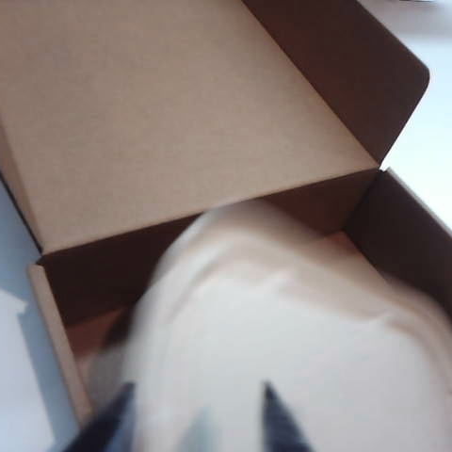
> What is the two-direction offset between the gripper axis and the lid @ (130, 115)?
2.0 in left and 0.8 in up
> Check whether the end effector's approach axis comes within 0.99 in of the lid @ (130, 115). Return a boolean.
False
